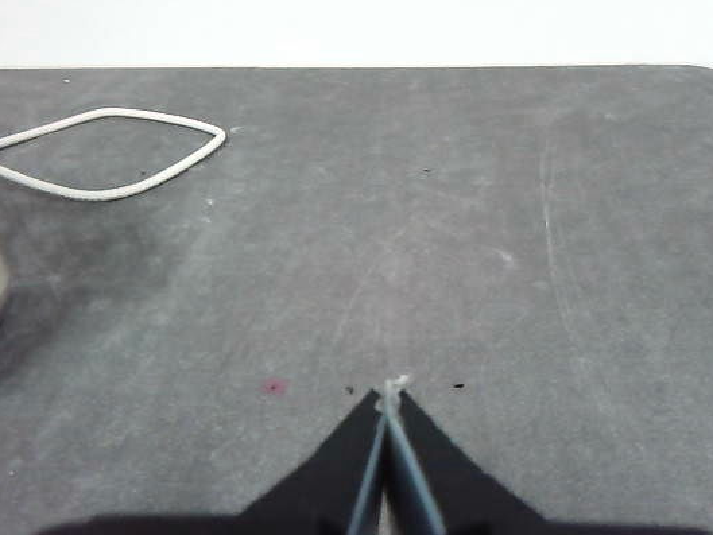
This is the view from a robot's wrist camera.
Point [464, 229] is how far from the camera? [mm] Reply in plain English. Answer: The camera is 414mm from point [464, 229].
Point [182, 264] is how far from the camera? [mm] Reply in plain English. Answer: The camera is 384mm from point [182, 264].
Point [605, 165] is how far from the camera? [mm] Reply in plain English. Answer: The camera is 493mm from point [605, 165].
